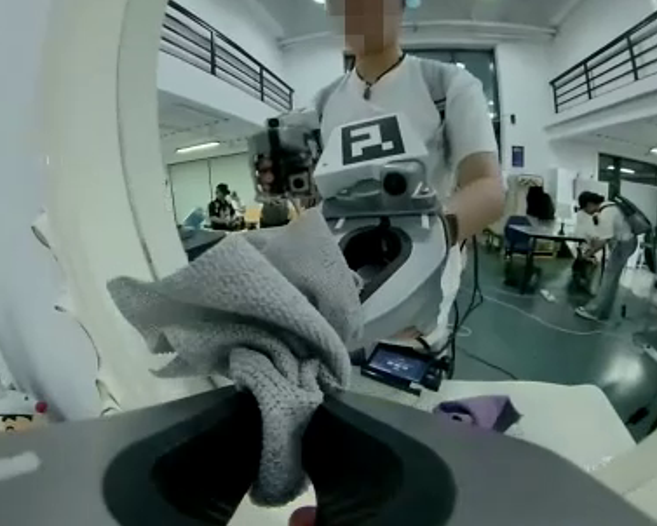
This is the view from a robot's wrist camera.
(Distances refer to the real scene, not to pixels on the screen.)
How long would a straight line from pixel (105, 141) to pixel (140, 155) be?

~0.02 metres

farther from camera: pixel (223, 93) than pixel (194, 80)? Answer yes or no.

yes

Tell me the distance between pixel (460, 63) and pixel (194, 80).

~5.63 metres

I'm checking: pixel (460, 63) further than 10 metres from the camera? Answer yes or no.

no

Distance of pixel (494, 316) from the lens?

~2.50 metres

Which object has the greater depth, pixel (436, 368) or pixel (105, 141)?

pixel (436, 368)

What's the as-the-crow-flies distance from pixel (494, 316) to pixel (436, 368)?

~2.50 metres

